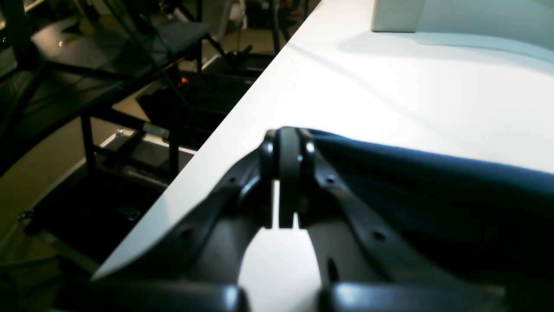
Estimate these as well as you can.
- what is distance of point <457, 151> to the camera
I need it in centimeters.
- 33.4 cm
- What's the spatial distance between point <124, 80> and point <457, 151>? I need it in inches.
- 21.0 in
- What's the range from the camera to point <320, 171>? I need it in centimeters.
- 8.9 cm
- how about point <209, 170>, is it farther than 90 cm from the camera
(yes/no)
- no
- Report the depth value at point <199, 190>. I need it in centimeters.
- 35.2 cm
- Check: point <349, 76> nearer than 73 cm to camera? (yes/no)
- yes
